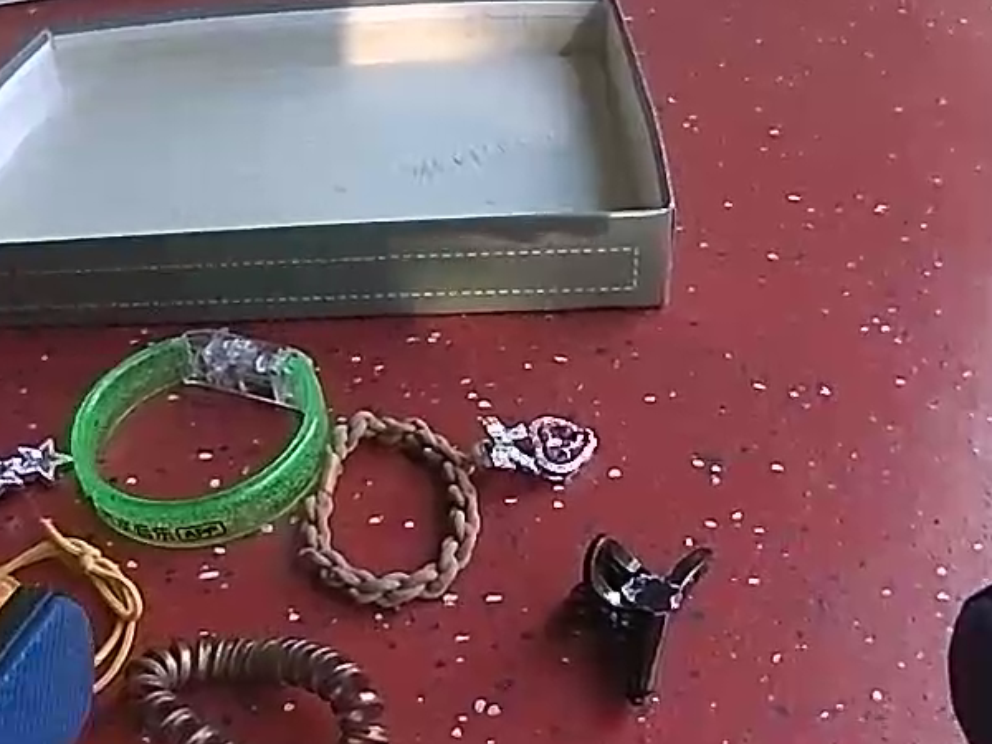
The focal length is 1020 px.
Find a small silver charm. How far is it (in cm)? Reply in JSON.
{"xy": [548, 448], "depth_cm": 26.6}
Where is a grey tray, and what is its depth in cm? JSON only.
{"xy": [410, 151], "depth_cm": 40.1}
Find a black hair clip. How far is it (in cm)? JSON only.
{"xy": [622, 591], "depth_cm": 21.7}
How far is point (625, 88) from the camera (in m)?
0.406
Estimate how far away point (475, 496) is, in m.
0.256
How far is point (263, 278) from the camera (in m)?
0.307
